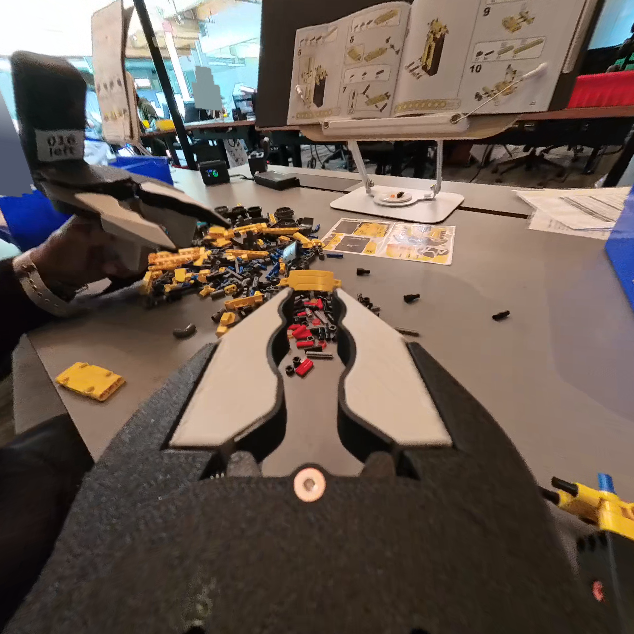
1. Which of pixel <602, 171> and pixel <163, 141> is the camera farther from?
pixel <163, 141>
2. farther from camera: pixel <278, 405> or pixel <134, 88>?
pixel <134, 88>
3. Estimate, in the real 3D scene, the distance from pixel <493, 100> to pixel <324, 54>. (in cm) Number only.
26.2
